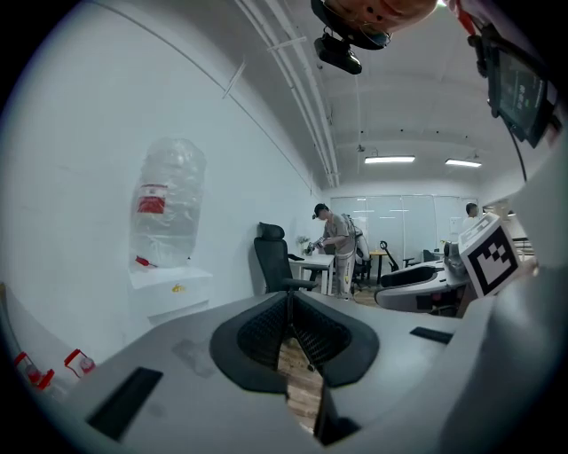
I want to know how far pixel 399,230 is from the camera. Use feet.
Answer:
10.0
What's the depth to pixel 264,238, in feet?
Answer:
3.7
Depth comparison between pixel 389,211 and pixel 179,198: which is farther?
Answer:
pixel 389,211
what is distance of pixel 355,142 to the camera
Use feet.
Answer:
9.4
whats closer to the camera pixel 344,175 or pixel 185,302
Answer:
pixel 185,302
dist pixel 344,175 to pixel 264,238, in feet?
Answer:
12.5
